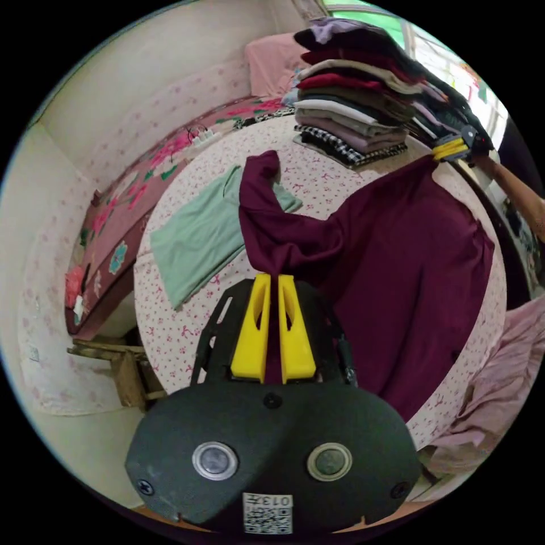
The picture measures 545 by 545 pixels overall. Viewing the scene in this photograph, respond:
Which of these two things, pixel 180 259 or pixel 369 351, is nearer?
pixel 369 351

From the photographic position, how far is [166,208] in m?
0.422

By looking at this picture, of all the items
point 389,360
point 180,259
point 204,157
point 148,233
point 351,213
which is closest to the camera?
point 389,360

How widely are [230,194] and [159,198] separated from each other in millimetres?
519

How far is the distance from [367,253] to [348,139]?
12.42 inches

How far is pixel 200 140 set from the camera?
0.653 metres

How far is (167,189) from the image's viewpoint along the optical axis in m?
0.465

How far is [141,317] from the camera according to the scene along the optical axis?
1.021ft

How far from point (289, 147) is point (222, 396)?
576 mm

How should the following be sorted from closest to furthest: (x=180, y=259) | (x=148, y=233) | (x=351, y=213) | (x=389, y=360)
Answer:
(x=389, y=360) < (x=351, y=213) < (x=180, y=259) < (x=148, y=233)

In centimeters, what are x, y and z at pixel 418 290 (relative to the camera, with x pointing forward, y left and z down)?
(20.8, -24.8, 2.5)

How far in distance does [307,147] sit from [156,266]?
55.0 cm

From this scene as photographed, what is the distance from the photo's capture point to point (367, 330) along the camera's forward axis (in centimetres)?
22.0

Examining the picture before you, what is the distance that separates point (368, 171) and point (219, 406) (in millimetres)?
502

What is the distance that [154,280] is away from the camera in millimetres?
335

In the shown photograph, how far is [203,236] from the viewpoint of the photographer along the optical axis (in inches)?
12.73

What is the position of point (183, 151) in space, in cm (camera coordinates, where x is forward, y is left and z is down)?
(75.1, 59.8, -81.2)

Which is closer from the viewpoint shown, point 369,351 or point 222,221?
point 369,351

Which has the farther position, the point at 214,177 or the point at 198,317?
the point at 214,177

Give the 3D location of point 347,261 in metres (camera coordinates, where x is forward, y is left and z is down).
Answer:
(0.262, -0.128, -0.024)

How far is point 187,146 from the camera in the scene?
2.507ft

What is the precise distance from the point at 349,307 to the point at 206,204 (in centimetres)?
39.1

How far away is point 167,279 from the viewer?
0.309 metres
